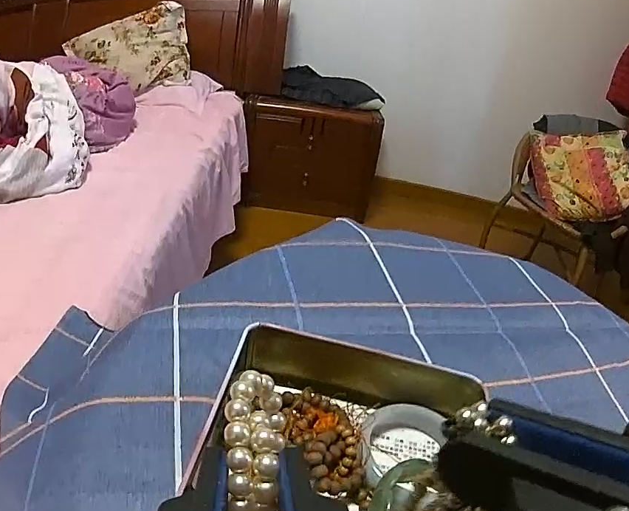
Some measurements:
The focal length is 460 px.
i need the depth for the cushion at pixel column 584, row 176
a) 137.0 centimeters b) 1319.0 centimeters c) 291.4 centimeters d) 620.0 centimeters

a

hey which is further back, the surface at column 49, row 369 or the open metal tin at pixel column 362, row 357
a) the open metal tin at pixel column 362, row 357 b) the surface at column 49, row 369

b

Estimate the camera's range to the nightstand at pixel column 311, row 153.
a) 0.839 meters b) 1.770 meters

b

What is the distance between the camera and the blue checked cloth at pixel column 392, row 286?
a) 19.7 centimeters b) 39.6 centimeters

b

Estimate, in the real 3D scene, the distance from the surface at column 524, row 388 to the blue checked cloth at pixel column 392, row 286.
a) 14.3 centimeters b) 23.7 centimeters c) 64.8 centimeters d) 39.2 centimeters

a

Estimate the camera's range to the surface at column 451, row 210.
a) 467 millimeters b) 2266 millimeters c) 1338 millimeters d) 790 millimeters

b

